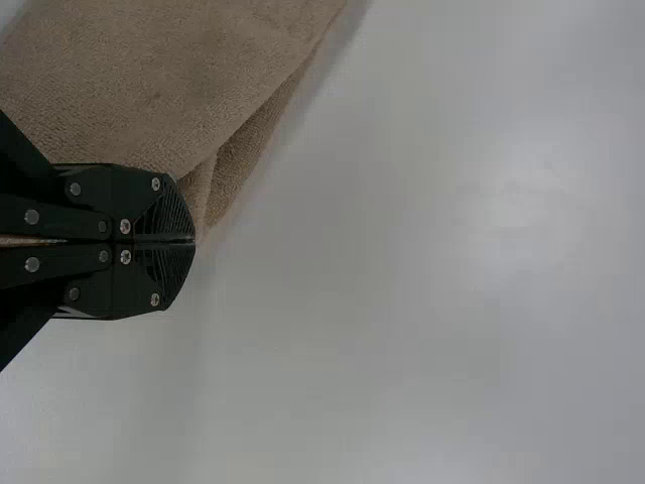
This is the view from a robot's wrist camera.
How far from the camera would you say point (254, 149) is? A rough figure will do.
263 mm.
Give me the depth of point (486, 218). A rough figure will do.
306 mm.
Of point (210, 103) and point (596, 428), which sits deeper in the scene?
Point (596, 428).
